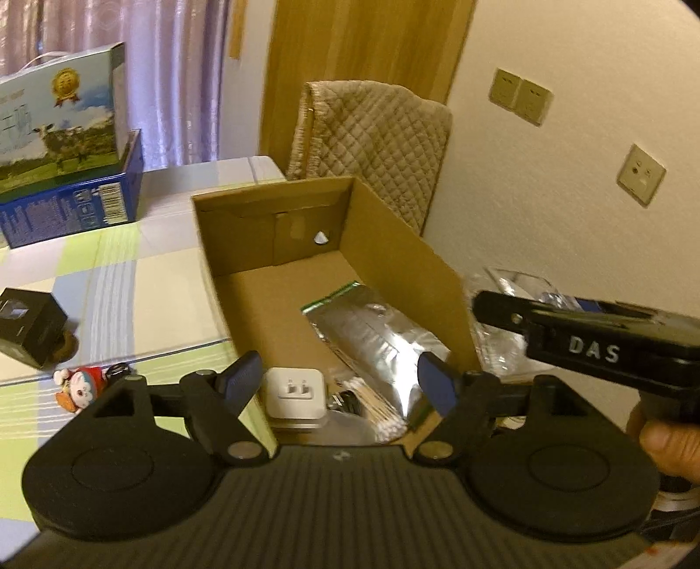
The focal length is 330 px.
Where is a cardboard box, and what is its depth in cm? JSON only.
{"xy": [268, 267], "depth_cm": 43.4}
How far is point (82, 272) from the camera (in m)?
0.36
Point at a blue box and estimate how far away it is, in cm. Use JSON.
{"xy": [103, 202], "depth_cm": 39.8}
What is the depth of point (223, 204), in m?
0.34
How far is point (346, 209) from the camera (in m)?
0.43
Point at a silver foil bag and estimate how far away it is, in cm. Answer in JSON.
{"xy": [377, 342], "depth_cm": 32.0}
